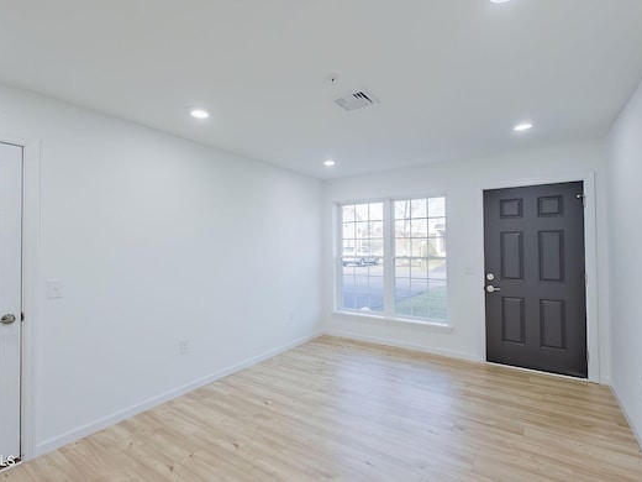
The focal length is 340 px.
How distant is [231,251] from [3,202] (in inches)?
80.6

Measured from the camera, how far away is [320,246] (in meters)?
5.50

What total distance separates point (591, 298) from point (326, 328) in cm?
342

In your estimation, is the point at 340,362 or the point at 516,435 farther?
the point at 340,362

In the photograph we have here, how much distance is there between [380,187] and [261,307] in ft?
7.94

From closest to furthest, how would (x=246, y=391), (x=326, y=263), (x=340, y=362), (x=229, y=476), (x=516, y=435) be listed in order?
1. (x=229, y=476)
2. (x=516, y=435)
3. (x=246, y=391)
4. (x=340, y=362)
5. (x=326, y=263)

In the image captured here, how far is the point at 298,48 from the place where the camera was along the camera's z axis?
73.4 inches

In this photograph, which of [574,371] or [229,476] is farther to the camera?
[574,371]

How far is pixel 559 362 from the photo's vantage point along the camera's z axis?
12.3 feet

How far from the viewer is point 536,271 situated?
3891 mm

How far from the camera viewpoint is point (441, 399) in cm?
317

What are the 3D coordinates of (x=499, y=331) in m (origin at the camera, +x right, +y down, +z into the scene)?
(2.14, 1.09, 4.09)

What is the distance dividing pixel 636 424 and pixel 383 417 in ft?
6.02

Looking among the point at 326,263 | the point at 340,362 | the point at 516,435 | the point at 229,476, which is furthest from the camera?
the point at 326,263

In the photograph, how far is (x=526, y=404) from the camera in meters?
3.07

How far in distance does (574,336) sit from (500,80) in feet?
9.70

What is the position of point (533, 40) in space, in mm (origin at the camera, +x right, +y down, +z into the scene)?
(1131, -1067, 1820)

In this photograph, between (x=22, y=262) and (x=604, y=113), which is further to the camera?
(x=604, y=113)

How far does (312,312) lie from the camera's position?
527 centimetres

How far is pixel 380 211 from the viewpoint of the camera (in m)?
5.09

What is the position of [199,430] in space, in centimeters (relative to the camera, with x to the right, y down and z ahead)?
(-96, 150, 263)

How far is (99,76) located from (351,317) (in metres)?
4.25

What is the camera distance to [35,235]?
2301 mm
